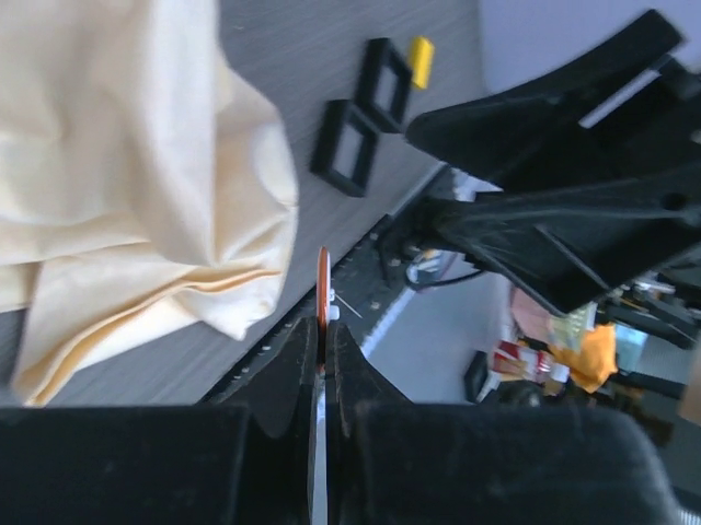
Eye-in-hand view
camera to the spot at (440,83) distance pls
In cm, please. about 60.7 centimeters
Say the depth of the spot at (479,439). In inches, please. about 1.3 inches
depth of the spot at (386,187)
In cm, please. about 53.4 centimeters
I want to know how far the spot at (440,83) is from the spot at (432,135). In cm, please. about 43.7 centimeters
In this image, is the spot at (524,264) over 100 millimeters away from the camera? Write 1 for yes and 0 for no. 1
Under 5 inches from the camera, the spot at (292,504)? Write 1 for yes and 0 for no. 1
